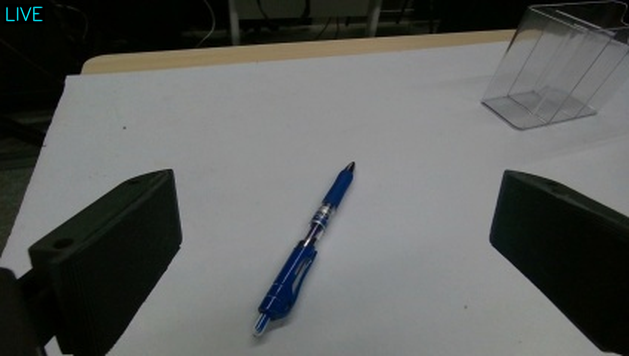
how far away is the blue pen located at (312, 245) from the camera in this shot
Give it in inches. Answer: Looks like 8.0in.
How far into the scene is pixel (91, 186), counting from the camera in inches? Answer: 9.2in or so.
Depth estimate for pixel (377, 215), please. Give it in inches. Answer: It's roughly 9.3in from the lens.
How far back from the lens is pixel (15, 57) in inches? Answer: 43.1in or so.
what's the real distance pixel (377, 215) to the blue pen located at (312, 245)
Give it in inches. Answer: Somewhere around 2.3in.
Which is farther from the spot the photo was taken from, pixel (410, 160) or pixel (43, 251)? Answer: The farther one is pixel (410, 160).
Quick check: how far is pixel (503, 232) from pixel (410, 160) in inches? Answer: I'd say 7.7in.
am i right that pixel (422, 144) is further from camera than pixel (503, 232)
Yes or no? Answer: Yes.
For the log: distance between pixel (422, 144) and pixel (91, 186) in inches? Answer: It comes to 10.9in.
